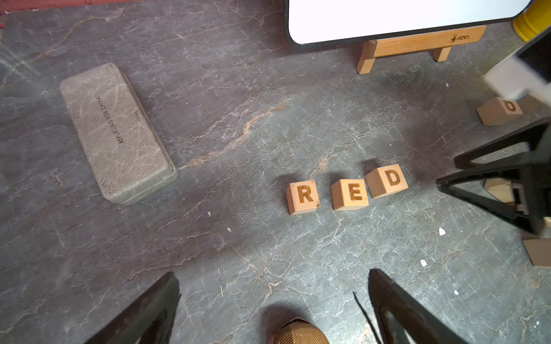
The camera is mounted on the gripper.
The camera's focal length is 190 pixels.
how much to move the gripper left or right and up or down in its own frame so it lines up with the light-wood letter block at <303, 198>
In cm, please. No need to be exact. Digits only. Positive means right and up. +3, -3
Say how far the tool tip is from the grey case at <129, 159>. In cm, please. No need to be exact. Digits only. 19
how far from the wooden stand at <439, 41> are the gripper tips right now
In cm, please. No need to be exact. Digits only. 38
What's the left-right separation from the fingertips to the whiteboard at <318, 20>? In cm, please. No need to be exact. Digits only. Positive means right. +6
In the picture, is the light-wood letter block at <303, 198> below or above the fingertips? above
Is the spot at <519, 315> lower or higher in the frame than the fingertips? lower
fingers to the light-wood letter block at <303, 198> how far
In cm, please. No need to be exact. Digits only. 12
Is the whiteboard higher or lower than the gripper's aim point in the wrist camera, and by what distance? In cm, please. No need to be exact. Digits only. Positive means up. +14
